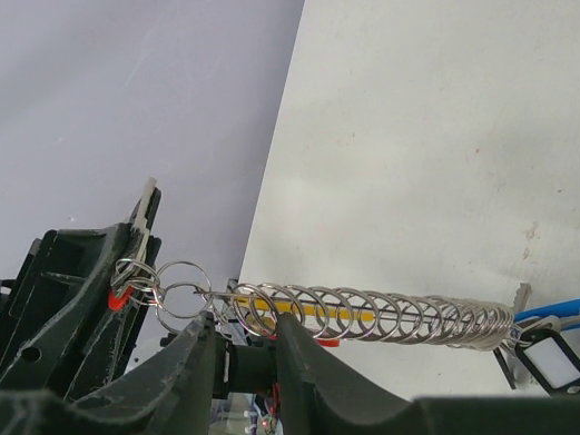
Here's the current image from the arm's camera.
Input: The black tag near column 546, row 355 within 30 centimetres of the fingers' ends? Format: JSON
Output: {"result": true}
